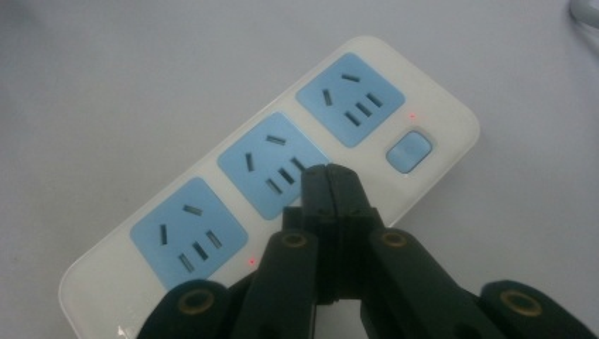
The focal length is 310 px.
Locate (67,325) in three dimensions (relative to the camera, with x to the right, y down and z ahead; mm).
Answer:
(-102, 69, 134)

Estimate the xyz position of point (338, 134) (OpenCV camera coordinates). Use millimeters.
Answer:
(16, -14, 123)

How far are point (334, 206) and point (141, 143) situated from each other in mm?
124

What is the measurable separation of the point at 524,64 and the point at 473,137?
0.079 metres

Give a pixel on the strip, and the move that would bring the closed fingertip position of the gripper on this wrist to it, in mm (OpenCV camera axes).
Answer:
(212, 212), offset (-41, 10, 3)

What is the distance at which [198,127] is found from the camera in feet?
0.532

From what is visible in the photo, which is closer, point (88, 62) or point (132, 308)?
point (132, 308)

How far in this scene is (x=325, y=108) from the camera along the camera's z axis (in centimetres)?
12.7

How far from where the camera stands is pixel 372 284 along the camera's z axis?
0.231 feet

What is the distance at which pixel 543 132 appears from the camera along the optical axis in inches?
5.90

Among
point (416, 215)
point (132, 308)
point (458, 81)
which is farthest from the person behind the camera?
point (458, 81)

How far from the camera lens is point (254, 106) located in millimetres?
164

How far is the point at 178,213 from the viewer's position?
0.116 meters

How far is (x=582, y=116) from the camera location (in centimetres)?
15.1

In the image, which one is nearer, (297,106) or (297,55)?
(297,106)

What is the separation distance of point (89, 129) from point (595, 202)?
252 mm

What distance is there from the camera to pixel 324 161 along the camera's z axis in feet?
0.393

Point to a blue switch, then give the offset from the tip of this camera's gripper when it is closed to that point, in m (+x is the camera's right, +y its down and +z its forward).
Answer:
[408, 151], offset (0.034, -0.013, 0.007)

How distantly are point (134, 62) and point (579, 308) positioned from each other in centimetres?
24.8
